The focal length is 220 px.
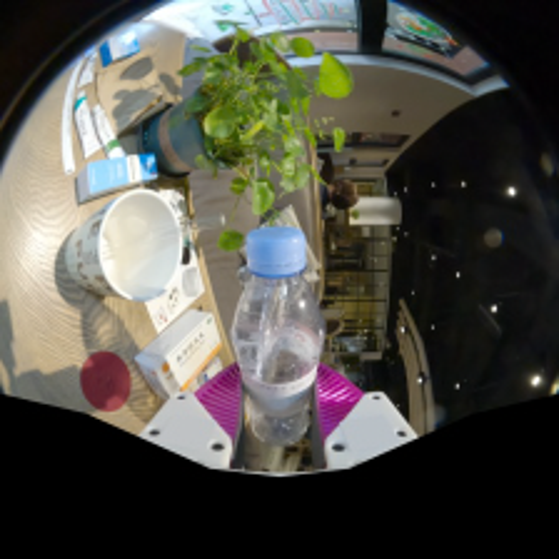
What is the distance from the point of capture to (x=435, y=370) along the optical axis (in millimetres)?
2932

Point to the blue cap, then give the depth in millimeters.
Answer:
[275, 248], 83 millimeters

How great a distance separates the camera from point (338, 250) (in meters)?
5.722

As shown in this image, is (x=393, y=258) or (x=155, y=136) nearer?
(x=155, y=136)

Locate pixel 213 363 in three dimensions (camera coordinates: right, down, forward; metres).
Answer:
(-0.141, 0.177, 0.415)

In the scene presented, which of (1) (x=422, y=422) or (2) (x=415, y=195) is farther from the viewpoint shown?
(2) (x=415, y=195)

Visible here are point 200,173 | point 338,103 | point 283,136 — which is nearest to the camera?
point 283,136

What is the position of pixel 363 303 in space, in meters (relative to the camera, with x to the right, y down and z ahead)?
(2.465, 0.745, 6.199)

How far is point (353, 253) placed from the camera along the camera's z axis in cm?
571.8

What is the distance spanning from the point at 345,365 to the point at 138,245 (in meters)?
7.122

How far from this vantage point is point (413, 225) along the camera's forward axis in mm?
4388

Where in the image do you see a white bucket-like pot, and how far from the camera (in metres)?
(138, 243), 0.163 metres

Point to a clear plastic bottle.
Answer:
[278, 338]

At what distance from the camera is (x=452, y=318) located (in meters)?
2.682

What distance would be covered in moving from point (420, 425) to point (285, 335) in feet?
15.358

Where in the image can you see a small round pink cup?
(106,380)

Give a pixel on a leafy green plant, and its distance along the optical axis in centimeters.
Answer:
(258, 101), 18.1 centimeters

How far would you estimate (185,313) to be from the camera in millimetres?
365

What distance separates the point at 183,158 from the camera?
0.799 feet

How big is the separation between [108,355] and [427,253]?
193.50 inches

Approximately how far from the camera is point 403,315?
5.190 meters

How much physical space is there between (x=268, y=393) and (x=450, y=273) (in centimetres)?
399.1
